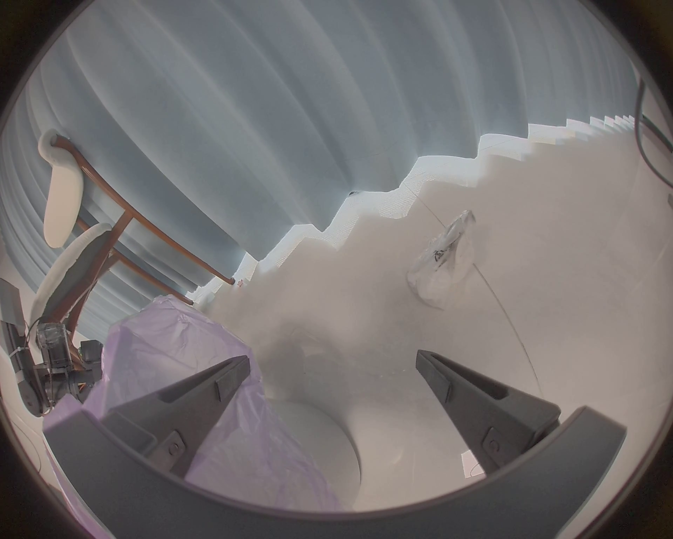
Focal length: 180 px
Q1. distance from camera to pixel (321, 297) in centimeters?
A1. 33.5

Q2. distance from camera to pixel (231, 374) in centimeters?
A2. 7.2

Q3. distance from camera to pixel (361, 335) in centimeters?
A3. 25.4

